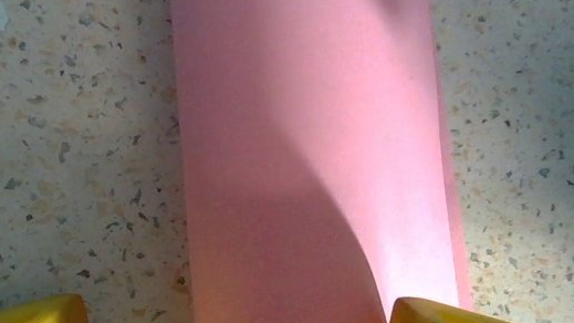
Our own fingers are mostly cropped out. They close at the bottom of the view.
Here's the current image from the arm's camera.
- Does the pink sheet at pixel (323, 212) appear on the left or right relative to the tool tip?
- Right.
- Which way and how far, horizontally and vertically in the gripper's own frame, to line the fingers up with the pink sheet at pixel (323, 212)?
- Right 19 mm / up 21 mm.
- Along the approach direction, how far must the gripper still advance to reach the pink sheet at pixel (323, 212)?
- Around 11 mm.
